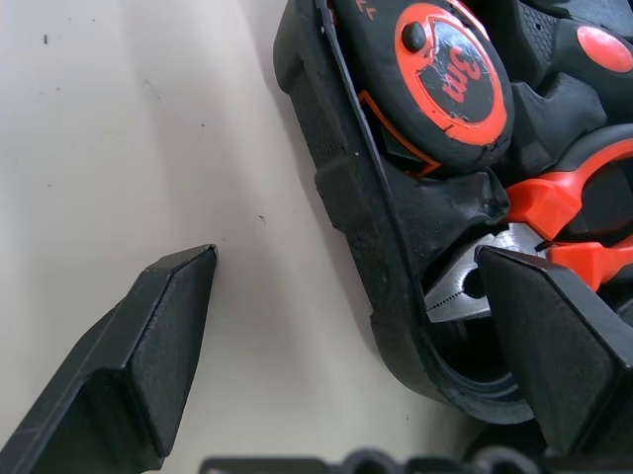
The scene depth at the tape measure near (449, 79) is 10.6 cm.
From the viewpoint of this photo, the pliers near (570, 212) are 12.1 cm away.
From where the picture was taken, the point at (423, 268) is about 10.0 cm away.
